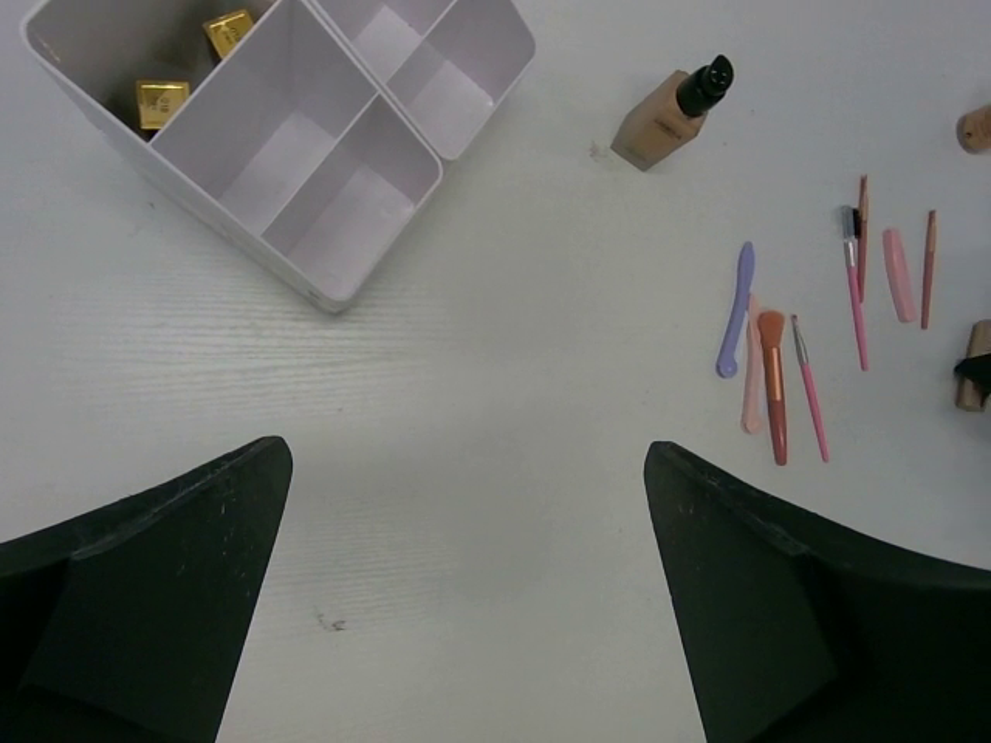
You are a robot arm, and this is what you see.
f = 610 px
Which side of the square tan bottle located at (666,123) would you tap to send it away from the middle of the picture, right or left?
left
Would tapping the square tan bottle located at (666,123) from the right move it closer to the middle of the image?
yes
